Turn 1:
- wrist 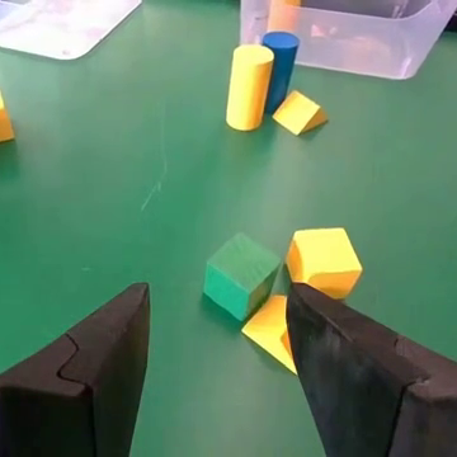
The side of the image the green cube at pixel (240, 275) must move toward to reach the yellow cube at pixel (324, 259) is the right.
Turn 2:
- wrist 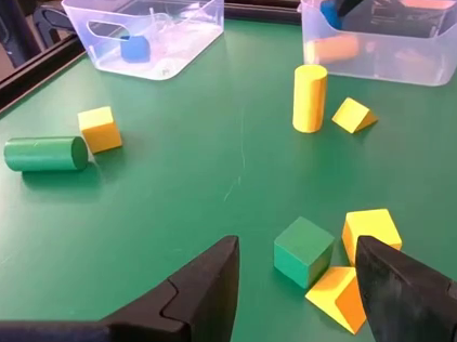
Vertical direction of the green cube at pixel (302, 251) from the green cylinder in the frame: down
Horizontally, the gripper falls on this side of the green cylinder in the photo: right
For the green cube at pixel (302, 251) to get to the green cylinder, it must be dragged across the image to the left.
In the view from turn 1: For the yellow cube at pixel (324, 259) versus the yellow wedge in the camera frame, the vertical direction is up.
